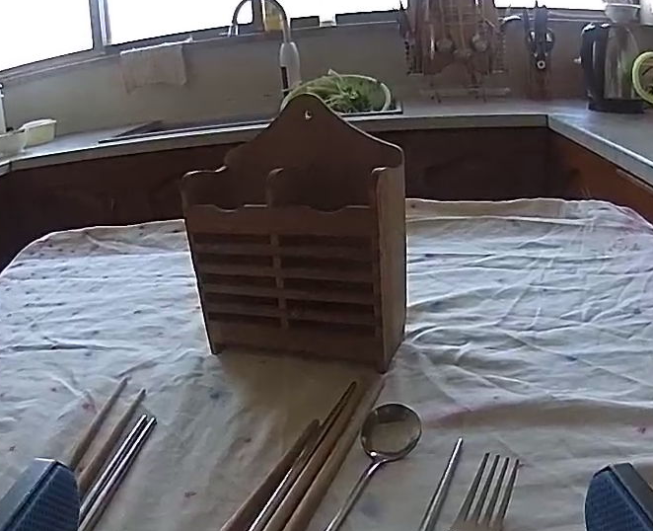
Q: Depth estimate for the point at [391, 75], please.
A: 1.869m
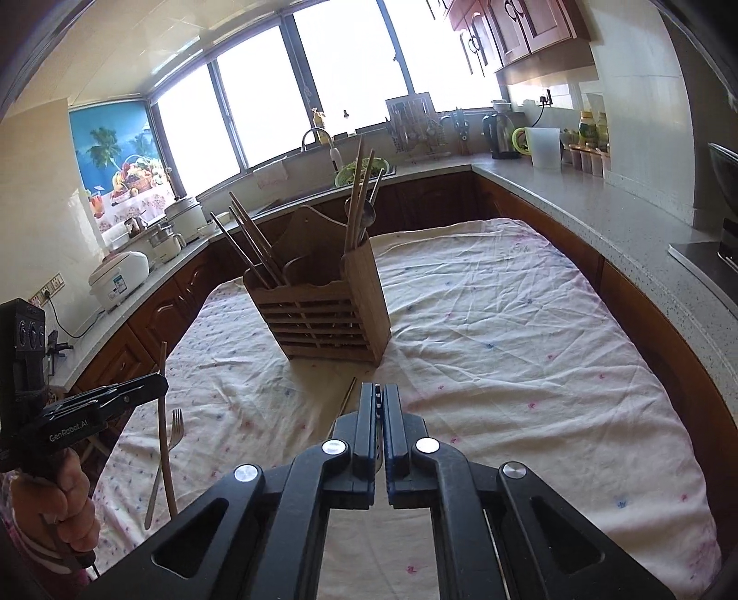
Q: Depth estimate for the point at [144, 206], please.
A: 1.486m
